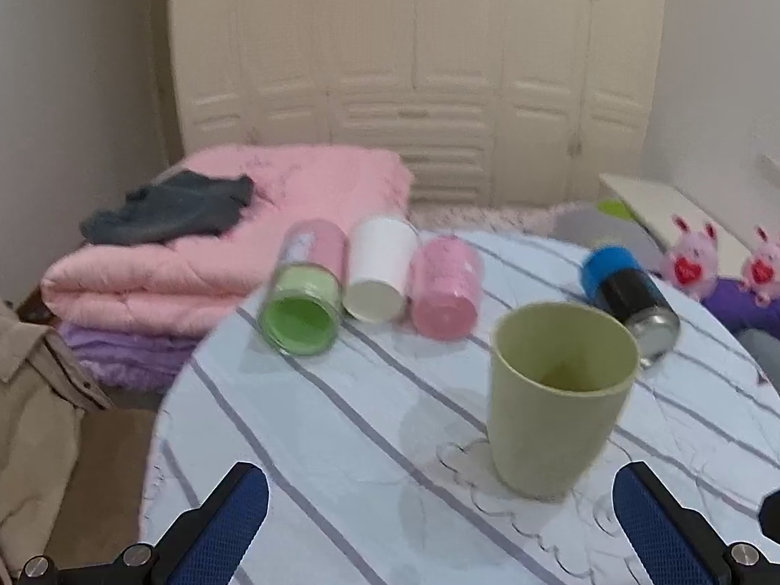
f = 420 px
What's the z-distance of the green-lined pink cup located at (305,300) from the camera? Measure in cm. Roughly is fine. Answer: 32
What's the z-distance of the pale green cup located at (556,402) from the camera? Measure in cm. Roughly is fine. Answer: 18
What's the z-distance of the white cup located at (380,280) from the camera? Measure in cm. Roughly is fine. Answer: 34
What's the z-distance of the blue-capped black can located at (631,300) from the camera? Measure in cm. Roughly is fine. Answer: 32
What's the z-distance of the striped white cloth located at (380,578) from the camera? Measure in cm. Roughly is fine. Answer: 20
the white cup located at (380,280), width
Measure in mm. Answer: 53
